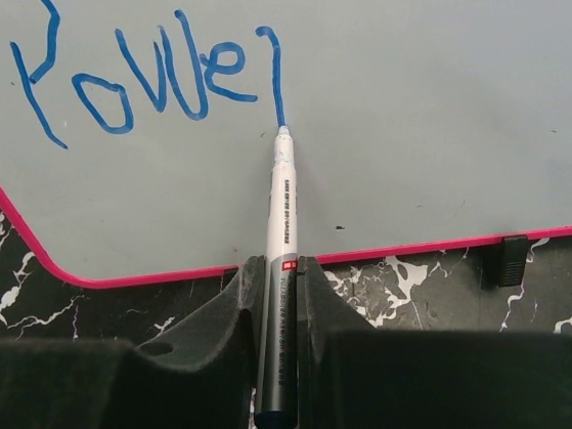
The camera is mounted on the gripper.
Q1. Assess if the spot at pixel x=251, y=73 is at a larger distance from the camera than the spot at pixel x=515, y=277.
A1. No

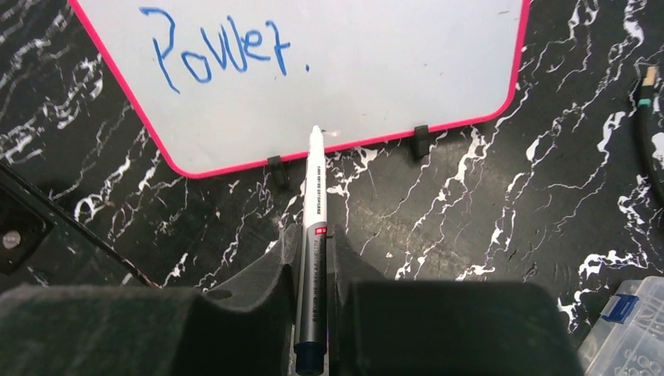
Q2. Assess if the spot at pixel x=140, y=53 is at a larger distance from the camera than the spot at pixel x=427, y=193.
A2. No

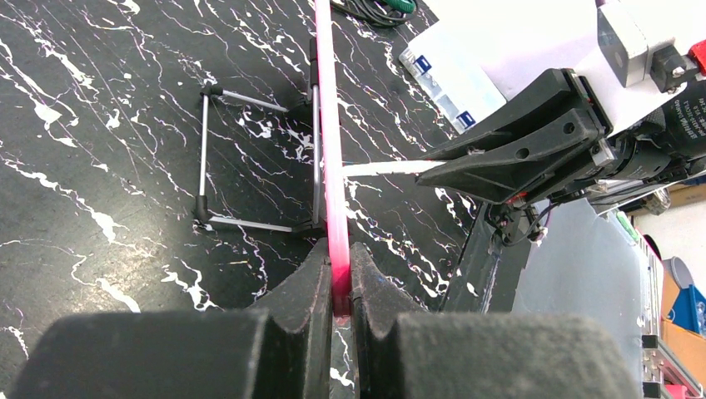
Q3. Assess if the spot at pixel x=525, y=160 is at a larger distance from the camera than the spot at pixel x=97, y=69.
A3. No

